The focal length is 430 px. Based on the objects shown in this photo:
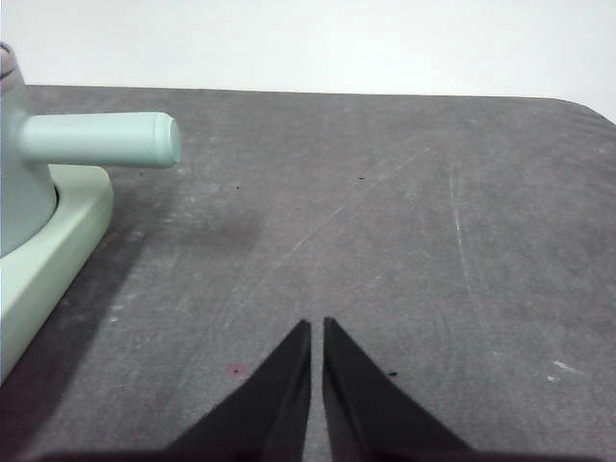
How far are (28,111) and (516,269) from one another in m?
0.340

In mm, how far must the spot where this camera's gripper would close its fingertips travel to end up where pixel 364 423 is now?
51

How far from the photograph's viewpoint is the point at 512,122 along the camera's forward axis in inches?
23.61

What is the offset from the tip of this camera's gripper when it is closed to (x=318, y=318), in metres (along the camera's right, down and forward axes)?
(0.001, 0.028, 0.161)

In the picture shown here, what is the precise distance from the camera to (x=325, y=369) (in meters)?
0.112

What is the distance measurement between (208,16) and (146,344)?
532 millimetres

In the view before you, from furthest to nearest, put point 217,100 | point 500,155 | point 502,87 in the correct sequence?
point 502,87, point 217,100, point 500,155

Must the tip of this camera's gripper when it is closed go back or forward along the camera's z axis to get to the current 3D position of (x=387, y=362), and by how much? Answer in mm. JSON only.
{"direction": "forward", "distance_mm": 132}

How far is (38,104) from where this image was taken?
1.961 feet

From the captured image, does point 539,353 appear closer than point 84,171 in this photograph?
Yes

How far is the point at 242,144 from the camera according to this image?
1.672 feet

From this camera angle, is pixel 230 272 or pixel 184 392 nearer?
pixel 184 392

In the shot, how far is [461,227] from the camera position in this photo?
378 millimetres

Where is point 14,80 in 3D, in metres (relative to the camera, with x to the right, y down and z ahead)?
(-0.162, -0.081, 0.234)

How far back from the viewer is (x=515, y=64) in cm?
66.4

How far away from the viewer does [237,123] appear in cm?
56.5

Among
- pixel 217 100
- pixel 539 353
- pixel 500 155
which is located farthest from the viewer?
pixel 217 100

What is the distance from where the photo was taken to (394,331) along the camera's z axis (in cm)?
27.6

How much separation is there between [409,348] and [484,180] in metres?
0.255

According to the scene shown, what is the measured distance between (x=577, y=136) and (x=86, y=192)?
0.572 metres

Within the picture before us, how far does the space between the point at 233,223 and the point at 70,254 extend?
0.135 metres

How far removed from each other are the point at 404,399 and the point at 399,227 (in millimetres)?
302

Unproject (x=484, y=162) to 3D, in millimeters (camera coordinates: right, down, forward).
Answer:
(190, -76, 490)

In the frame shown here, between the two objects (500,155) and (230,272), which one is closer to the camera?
(230,272)

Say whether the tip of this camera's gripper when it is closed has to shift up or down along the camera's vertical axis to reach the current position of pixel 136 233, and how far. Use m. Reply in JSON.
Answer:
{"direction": "up", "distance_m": 0.027}

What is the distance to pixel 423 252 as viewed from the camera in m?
0.346

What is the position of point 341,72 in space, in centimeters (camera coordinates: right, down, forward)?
(4.0, -24.4, 67.5)
